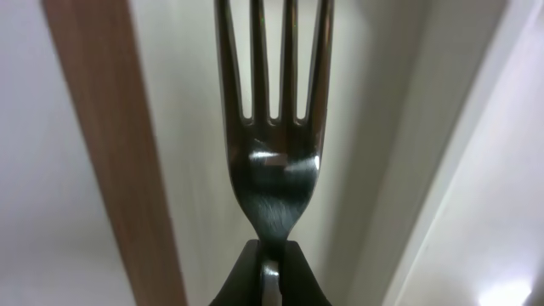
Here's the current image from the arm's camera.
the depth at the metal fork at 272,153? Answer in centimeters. 8.0 centimeters
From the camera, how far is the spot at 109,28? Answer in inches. 7.1 inches
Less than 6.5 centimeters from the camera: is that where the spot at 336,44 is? no
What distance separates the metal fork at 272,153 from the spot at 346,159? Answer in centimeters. 7.9 centimeters
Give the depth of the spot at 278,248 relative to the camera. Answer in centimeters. 8.3 centimeters
